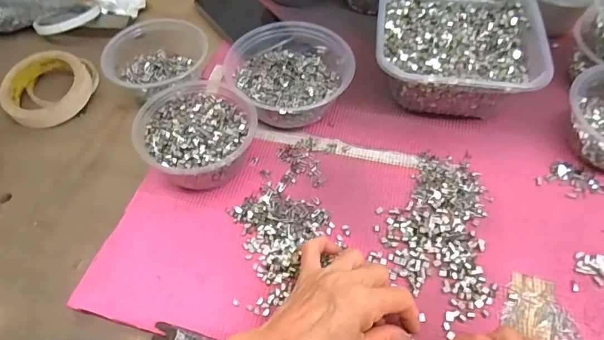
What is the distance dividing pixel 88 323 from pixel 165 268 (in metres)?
0.075

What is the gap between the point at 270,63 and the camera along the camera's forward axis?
51.5cm

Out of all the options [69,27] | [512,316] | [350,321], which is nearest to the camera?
[350,321]

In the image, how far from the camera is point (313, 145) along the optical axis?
47.7 cm

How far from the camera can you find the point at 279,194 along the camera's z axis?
0.440 meters

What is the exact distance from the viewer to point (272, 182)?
449mm

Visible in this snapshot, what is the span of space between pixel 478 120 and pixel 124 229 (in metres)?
0.391

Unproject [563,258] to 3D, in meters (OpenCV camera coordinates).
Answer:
(0.238, 0.080, 0.400)

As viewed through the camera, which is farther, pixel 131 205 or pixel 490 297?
pixel 131 205

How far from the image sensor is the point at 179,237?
41.7 centimetres

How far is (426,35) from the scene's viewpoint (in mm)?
512

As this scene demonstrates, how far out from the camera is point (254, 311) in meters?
0.373

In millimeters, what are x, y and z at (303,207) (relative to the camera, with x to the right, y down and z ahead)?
(2, 36, 429)

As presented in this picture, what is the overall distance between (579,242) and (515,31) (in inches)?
9.58

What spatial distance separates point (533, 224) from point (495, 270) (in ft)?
0.221

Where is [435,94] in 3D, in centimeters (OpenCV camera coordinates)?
(14.0, -7.9, 46.0)

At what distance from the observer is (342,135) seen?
0.487m

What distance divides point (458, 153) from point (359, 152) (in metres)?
0.107

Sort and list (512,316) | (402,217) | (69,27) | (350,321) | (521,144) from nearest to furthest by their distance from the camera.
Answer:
(350,321), (512,316), (402,217), (521,144), (69,27)

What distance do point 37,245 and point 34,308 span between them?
6.5 cm

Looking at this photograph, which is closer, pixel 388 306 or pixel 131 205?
pixel 388 306

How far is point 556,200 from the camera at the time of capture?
434 millimetres

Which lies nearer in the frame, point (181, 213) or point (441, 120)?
point (181, 213)
